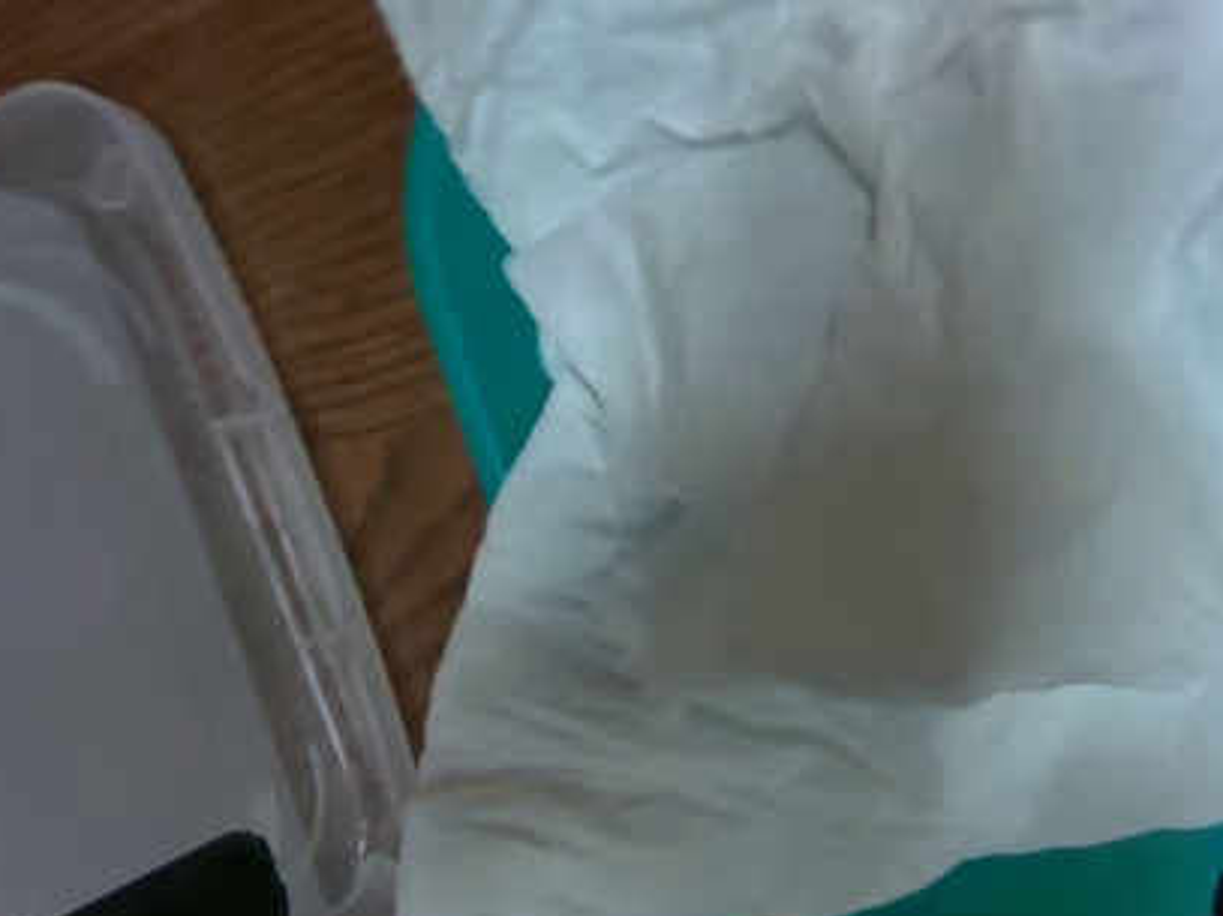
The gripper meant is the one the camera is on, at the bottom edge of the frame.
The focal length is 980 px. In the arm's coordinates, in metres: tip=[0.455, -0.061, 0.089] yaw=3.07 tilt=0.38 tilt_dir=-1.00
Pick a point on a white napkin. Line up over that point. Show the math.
White napkin: at (981, 686)
Going straight down, the gripper lands at: (861, 655)
Offset right in the image ≈ 0.022 m
Offset up in the image ≈ 0.002 m
Image right, in the arm's axes = (cos(yaw), sin(yaw)) = (cos(3.07), sin(3.07)) = (-0.997, 0.072)
Image up, in the arm's axes = (-sin(yaw), cos(yaw)) = (-0.072, -0.997)
Move = offset right × image right + offset up × image up = 0.022 × (-0.997, 0.072) + 0.002 × (-0.072, -0.997) = (-0.022, 0.000) m
New position = tip + move = (0.455, -0.061) + (-0.022, 0.000) = (0.433, -0.061) m
Length of the move = √((-0.022)² + 0.000²) = 0.022 m
Lined up before the move (within 0.02 m)? 0.022 ≥ 0.02, so no
